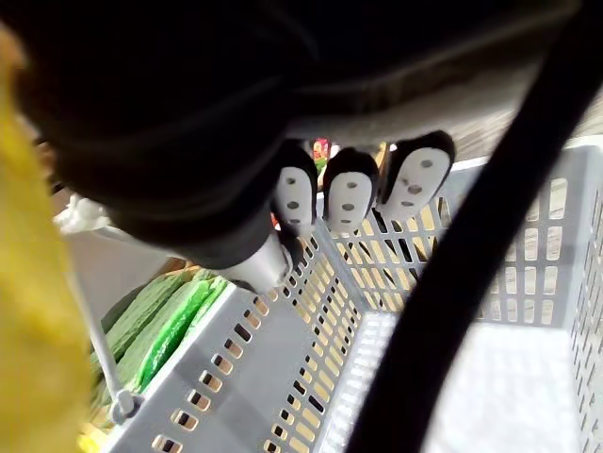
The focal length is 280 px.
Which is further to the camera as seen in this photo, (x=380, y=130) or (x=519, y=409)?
(x=519, y=409)

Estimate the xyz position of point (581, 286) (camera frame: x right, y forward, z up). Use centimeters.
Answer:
(23.1, 22.5, -3.9)

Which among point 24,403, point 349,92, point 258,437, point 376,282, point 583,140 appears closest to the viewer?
point 349,92

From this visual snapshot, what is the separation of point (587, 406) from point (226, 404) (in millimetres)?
259

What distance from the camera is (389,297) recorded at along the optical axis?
34.4 cm

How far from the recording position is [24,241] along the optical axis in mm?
102

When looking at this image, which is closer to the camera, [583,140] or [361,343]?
[583,140]

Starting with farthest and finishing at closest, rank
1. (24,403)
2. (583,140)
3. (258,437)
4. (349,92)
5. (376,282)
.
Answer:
(376,282), (258,437), (583,140), (24,403), (349,92)

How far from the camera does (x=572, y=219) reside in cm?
20.4

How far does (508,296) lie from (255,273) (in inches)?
10.96

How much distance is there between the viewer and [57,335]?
0.117 m

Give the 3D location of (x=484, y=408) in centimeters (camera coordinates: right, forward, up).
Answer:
(16.7, 24.7, -14.9)

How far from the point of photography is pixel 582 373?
204mm

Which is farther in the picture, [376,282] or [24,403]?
[376,282]

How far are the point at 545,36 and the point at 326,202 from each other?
69 mm

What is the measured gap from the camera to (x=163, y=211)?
64 mm

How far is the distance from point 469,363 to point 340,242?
179 mm

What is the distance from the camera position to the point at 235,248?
3.16 inches

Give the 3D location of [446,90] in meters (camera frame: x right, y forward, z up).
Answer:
(0.029, 0.054, 0.028)

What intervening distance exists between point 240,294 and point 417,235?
16.7 centimetres

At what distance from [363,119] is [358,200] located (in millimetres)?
41

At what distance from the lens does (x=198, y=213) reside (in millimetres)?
66

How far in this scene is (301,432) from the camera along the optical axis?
270 mm
